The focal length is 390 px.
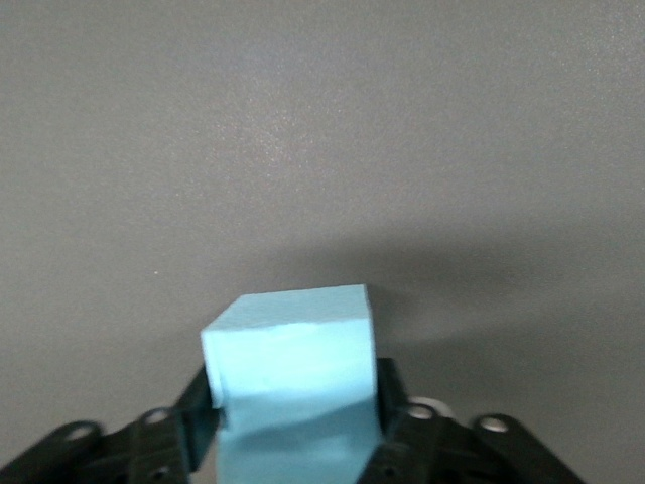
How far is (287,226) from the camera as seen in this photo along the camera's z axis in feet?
0.596

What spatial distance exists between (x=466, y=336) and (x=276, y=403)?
0.101 metres

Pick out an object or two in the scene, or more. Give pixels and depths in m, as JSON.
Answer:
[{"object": "blue block", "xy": [292, 373], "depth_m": 0.123}]

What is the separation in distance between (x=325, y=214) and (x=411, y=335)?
0.229ft

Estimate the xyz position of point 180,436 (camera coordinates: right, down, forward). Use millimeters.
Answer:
(-40, 52, 107)

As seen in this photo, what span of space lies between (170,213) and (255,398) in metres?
0.101

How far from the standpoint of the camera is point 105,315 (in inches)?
7.46

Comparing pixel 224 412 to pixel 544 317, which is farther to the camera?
pixel 544 317

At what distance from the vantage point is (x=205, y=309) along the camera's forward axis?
187 mm

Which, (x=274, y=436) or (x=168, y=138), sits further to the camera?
(x=168, y=138)

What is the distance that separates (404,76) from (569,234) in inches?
4.08

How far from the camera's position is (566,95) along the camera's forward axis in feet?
0.562

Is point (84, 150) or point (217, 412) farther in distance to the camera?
point (84, 150)

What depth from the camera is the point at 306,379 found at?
0.123m

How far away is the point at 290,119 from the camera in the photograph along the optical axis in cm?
17.7

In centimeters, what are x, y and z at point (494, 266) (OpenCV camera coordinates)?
(7.8, 0.9, 17.9)

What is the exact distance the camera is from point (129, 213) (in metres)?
0.184

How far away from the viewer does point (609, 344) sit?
0.180 meters
